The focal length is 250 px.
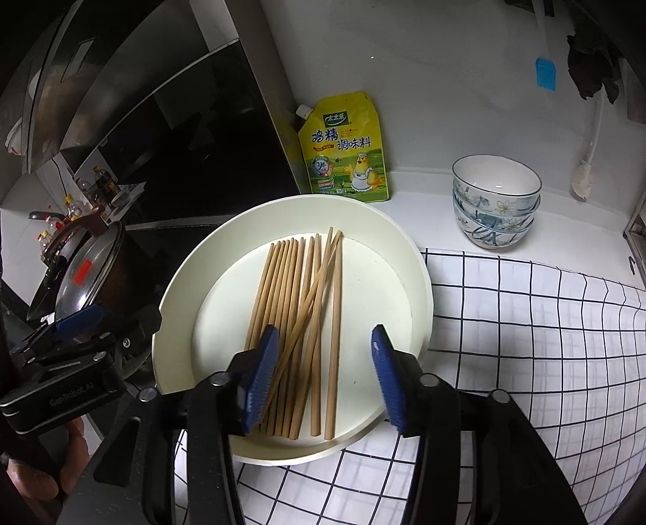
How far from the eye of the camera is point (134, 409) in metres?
0.051

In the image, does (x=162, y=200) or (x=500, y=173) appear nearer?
(x=500, y=173)

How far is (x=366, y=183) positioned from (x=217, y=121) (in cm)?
24.2

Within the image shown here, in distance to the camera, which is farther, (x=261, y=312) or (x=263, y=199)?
(x=263, y=199)

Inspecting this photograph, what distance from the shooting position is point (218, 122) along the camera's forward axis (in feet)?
0.911

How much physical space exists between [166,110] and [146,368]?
39.8 centimetres

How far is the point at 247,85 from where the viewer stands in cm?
22.5

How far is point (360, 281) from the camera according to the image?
0.882 feet

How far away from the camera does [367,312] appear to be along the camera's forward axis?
0.810 ft

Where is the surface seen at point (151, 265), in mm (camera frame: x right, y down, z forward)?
(-260, -15, 308)

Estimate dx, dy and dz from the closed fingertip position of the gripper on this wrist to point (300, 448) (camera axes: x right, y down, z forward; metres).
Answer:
(-0.022, 0.112, 0.046)

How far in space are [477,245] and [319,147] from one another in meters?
0.267

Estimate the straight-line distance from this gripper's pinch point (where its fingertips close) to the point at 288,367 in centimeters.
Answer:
12.1

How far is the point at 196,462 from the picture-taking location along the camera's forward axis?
0.041 metres

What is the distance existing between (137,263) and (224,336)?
16.4cm

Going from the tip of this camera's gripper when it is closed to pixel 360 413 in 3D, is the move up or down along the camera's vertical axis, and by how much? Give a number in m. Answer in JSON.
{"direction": "down", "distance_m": 0.083}

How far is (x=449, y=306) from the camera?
248 millimetres

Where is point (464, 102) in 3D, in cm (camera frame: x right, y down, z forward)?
(18.7, -23.0, 23.2)

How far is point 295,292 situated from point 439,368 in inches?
6.91

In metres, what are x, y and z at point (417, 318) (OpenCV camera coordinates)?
(0.082, 0.038, 0.206)

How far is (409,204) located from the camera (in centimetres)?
36.2

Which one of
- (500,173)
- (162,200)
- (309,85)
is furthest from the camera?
(162,200)

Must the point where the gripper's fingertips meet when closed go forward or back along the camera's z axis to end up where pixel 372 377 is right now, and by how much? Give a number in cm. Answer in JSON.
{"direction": "forward", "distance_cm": 7.8}

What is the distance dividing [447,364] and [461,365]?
1.6 cm

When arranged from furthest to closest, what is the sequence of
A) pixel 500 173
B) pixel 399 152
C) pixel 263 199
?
pixel 263 199, pixel 399 152, pixel 500 173

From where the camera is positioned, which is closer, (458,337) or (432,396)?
(432,396)

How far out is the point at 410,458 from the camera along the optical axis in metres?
0.171
